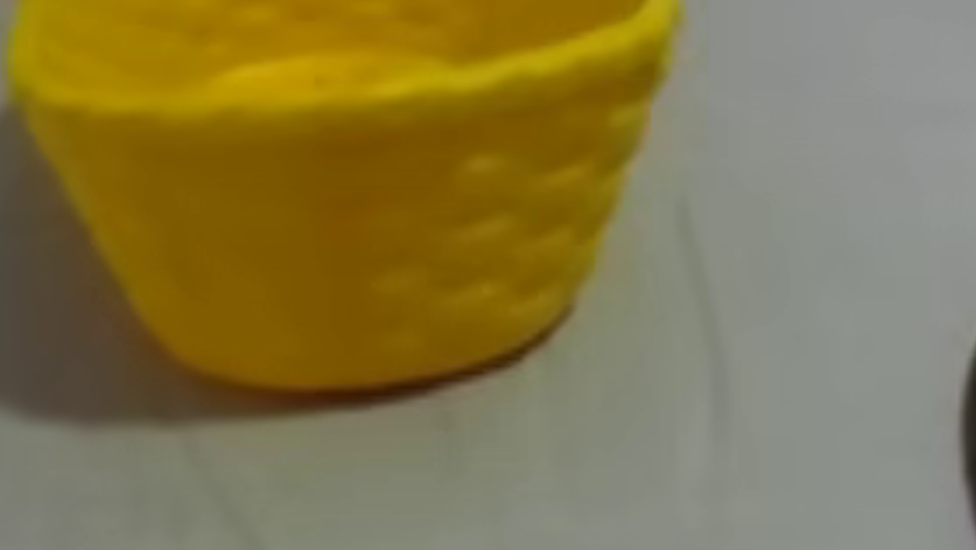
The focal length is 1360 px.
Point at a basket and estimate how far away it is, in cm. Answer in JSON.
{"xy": [341, 33], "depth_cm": 54.7}
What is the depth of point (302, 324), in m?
0.393
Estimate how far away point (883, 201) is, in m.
0.484
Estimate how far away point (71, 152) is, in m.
0.361
